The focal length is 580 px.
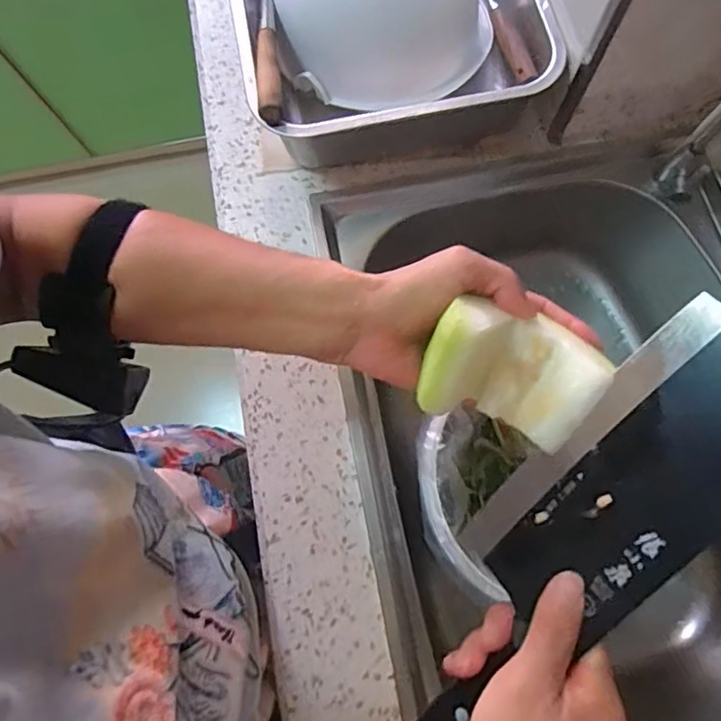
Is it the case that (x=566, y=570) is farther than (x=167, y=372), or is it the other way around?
(x=167, y=372)

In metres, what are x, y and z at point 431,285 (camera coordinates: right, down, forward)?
(0.037, -0.040, 0.295)

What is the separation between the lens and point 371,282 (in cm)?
30.6

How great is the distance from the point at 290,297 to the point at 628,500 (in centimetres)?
19.9

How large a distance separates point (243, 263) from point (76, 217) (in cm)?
9.4

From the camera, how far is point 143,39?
40.05 inches

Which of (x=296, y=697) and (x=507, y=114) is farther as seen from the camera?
(x=507, y=114)

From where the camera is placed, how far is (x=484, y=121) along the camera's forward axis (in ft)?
1.848

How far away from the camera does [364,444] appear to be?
526 millimetres

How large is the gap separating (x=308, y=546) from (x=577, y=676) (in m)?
0.260

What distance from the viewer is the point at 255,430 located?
0.533 metres

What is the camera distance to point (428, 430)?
0.525 m

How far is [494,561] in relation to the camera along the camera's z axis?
1.095 feet

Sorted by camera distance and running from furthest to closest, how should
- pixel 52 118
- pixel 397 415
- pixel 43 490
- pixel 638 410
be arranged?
pixel 52 118 > pixel 397 415 > pixel 638 410 > pixel 43 490

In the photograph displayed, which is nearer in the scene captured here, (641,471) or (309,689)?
(641,471)

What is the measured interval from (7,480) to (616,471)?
278 mm

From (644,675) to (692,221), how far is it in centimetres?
45.6

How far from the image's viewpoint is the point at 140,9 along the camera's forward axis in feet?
3.126

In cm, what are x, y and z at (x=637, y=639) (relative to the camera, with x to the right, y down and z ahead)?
(29.9, 29.4, 65.3)

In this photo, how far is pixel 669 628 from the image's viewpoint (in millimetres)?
644

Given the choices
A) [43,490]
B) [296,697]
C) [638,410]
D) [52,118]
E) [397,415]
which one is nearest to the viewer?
[43,490]

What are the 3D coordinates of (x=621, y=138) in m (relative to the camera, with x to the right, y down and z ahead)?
(0.274, -0.233, 0.569)

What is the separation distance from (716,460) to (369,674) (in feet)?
1.083
